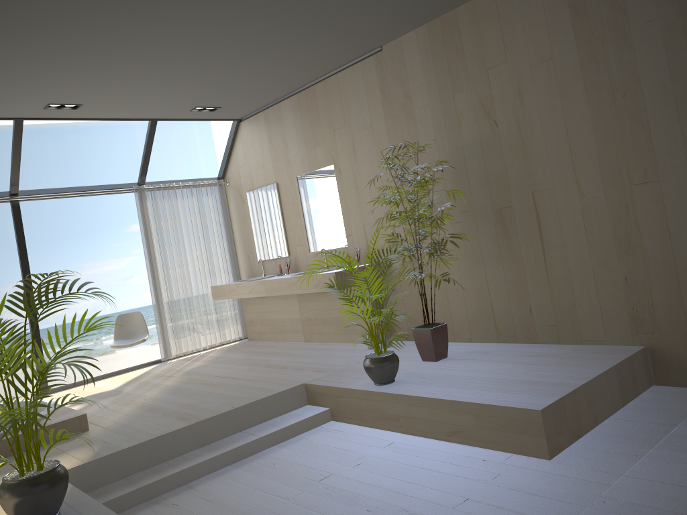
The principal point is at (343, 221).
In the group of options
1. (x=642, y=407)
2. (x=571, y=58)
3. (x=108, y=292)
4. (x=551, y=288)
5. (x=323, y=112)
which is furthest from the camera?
(x=108, y=292)

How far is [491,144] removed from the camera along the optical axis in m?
4.72

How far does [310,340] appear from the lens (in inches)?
259

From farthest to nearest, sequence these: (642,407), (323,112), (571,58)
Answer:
(323,112), (571,58), (642,407)

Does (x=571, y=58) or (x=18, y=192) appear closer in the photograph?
(x=571, y=58)

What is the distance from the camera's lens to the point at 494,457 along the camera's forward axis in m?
3.25

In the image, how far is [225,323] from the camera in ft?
24.6

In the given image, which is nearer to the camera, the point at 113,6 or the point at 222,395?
the point at 113,6

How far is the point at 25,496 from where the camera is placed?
2652 millimetres

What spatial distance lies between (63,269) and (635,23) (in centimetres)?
1541

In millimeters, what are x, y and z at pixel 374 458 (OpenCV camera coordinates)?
(186, 1413, 3546)

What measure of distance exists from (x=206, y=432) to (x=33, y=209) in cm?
1373

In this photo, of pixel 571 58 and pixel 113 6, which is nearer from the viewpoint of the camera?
pixel 113 6

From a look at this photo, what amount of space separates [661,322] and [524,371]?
961 mm

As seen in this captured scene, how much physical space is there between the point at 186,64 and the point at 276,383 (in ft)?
9.11

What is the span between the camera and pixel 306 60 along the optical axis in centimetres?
550

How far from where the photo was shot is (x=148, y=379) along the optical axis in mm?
6006

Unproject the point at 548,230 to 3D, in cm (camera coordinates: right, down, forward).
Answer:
(153, 6, 444)

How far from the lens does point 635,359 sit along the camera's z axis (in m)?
3.87

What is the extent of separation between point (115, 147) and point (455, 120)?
14.0m

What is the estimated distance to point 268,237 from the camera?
7178 millimetres

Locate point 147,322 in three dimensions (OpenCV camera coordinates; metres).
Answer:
(-5.48, 2.81, 16.65)

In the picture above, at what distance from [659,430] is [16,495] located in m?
3.23
